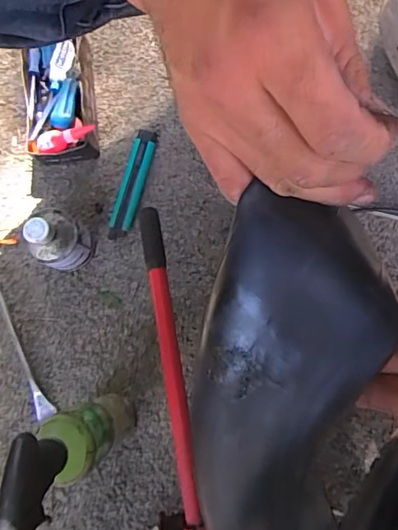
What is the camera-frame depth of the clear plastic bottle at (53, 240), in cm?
57.3
